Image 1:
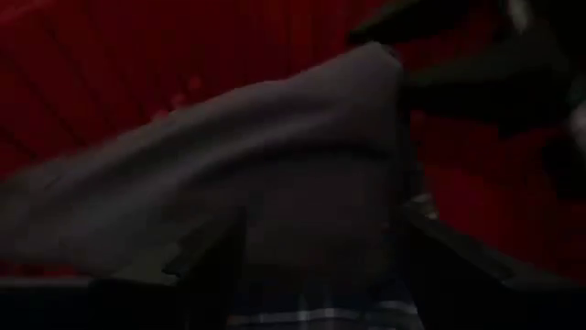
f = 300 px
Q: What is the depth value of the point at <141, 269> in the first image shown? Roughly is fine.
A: 0.06 m
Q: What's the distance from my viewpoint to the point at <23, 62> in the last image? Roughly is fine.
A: 0.20 m
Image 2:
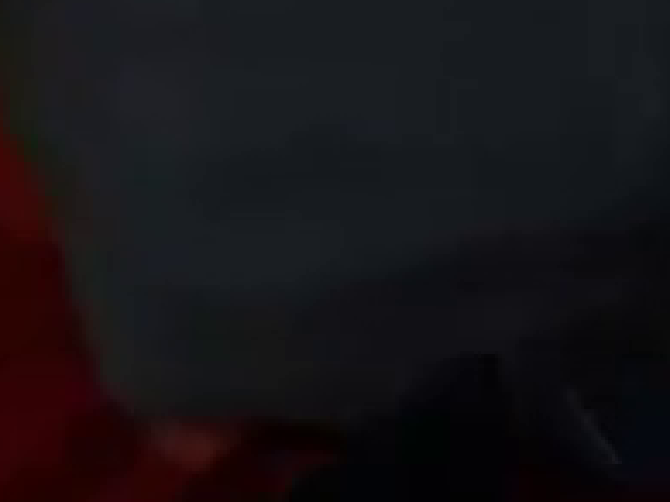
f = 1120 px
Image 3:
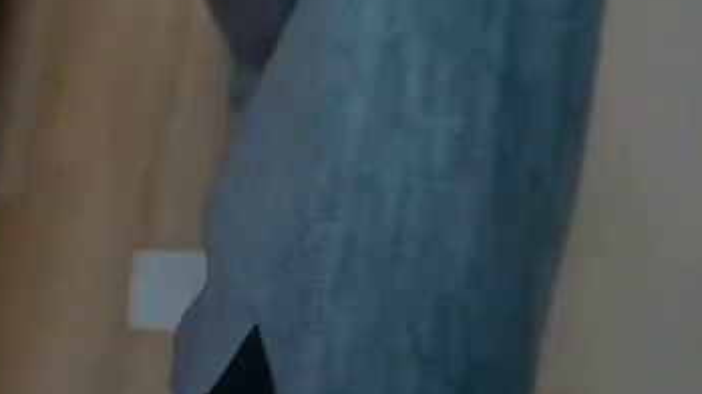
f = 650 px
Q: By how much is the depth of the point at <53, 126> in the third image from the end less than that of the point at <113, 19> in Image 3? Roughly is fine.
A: 0.10 m
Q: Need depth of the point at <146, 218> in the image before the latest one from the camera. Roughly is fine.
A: 0.17 m
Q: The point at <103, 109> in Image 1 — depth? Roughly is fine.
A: 0.26 m
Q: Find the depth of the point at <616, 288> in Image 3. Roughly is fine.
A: 0.25 m
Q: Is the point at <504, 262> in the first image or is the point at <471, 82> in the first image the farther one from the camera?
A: the point at <471, 82> in the first image
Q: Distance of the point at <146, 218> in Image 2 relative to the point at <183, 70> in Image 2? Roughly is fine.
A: 0.02 m
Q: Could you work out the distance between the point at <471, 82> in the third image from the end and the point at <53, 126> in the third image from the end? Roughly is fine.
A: 0.28 m
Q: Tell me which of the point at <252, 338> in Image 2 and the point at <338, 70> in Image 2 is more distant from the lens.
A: the point at <252, 338> in Image 2
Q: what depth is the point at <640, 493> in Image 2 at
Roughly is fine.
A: 0.19 m
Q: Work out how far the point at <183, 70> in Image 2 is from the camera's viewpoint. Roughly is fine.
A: 0.16 m
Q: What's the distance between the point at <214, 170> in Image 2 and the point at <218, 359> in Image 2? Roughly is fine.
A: 0.03 m
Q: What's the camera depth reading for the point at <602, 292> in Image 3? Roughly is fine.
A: 0.25 m
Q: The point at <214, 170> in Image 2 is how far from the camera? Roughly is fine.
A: 0.16 m
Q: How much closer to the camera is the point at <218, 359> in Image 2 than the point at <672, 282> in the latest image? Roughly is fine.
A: 0.08 m
